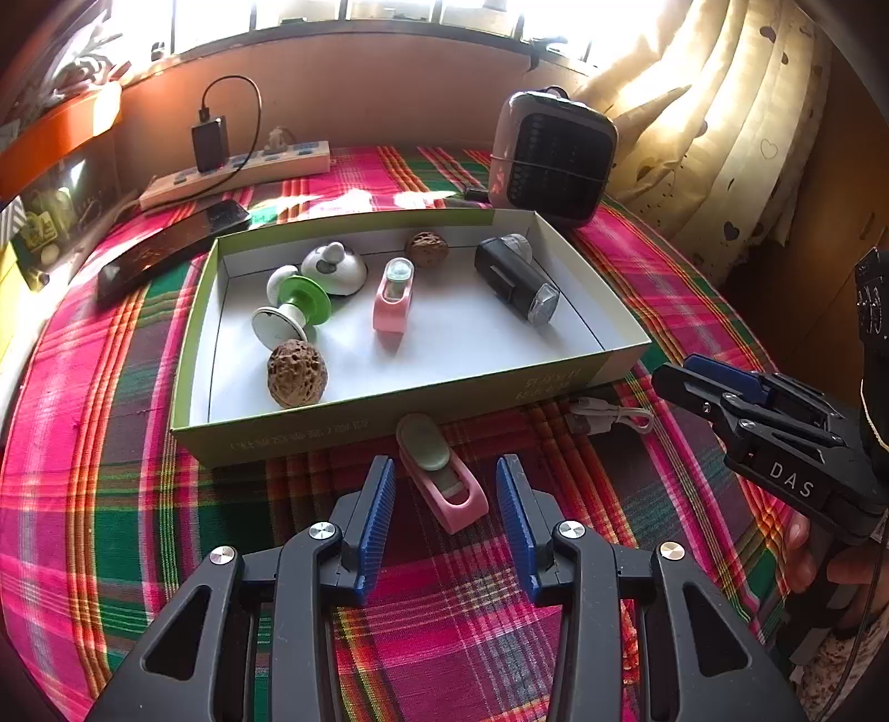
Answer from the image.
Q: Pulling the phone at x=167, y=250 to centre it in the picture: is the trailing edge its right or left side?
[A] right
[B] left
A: [B]
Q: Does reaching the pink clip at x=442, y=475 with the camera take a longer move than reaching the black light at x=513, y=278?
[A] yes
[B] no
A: [B]
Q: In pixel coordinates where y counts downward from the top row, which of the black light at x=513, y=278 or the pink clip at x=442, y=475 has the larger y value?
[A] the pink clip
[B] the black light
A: [A]
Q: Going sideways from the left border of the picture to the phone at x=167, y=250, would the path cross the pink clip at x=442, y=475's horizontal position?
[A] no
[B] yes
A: [A]
